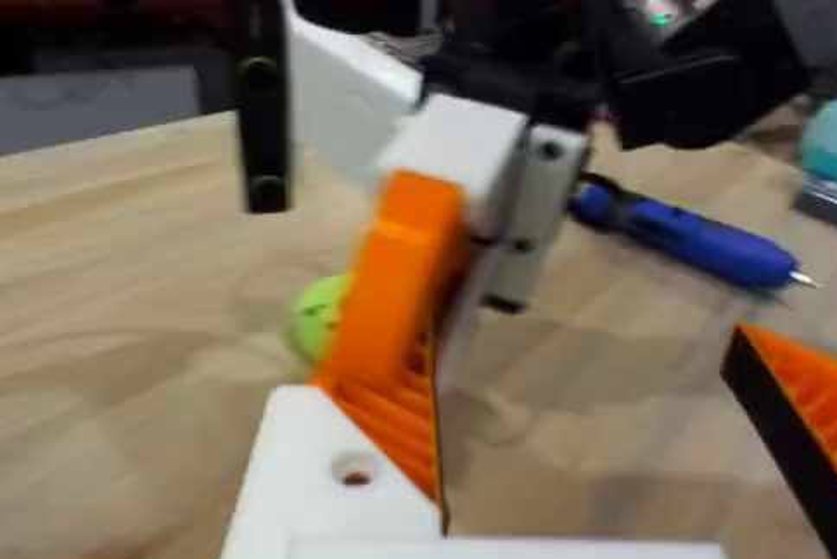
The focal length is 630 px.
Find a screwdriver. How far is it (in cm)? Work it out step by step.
Position in the image: (728, 251)
Edge pixels: (688, 263), (705, 218)
Size in the image = √((705 - 688)² + (263 - 218)²) = 48 px
True size ≈ 4.3 cm
Depth = focal length · true size / size in the image = 630 · 4.3 / 48 = 56.4 cm
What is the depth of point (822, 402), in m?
0.133
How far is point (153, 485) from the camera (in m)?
0.315
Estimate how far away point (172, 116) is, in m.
1.515
